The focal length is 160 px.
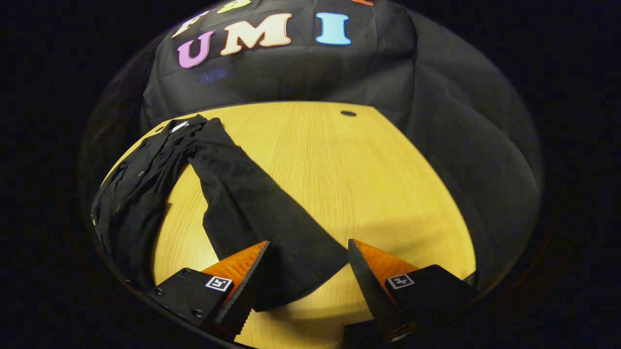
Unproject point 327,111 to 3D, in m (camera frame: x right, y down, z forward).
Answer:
(0.059, -0.273, 0.436)

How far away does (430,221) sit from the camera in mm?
182

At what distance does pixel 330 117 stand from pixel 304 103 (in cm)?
18.8

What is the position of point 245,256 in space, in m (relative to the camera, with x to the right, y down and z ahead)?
(-0.050, 0.060, 0.111)

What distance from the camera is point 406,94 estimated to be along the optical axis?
0.582 metres

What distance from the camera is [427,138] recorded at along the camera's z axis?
2.001 feet

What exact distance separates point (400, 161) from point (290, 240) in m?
0.262

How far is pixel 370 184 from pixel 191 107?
1.025 m

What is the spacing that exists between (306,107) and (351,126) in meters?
0.199

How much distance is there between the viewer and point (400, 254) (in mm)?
151

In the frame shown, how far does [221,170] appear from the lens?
230 millimetres

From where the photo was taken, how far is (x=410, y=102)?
615mm

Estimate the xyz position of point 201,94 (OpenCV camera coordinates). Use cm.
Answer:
(-58.7, -59.7, 57.1)

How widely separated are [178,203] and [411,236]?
1.099 feet

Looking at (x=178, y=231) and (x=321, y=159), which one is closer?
(x=178, y=231)

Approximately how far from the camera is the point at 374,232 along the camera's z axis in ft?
0.566

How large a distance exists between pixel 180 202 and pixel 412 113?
1.022 metres

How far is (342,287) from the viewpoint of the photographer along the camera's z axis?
0.126 m

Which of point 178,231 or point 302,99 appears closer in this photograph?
point 178,231

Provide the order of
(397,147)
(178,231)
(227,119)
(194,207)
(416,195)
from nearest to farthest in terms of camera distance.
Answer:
(178,231) < (194,207) < (416,195) < (397,147) < (227,119)

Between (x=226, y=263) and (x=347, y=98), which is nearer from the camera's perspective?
(x=226, y=263)

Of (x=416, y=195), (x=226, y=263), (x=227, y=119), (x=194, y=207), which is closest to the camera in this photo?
(x=226, y=263)

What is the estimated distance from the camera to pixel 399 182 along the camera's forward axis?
23.5 centimetres
